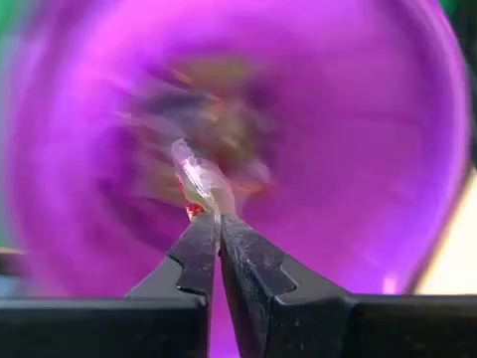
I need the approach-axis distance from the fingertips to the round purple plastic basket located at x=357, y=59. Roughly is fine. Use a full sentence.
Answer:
The forward distance from the fingertips along the gripper's axis to the round purple plastic basket is 5 cm.
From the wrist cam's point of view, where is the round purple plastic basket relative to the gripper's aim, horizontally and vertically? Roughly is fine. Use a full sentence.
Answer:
To line the gripper up with the round purple plastic basket, it should move 6 cm to the right and 6 cm up.
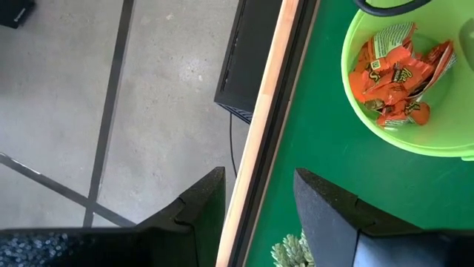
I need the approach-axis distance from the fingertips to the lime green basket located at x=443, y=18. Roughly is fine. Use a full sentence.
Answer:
The forward distance from the fingertips along the gripper's axis to the lime green basket is 16 cm.
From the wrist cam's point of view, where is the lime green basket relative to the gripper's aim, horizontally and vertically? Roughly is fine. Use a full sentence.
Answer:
To line the gripper up with the lime green basket, it should move 19 cm to the right and 8 cm up.
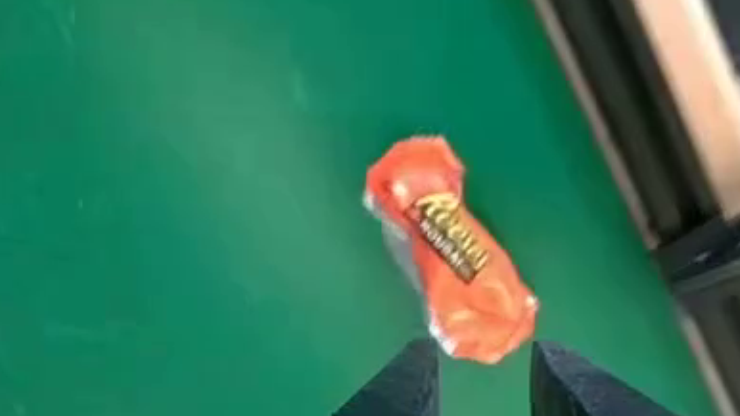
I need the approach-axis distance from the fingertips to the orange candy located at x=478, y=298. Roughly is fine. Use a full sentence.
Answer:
The forward distance from the fingertips along the gripper's axis to the orange candy is 9 cm.
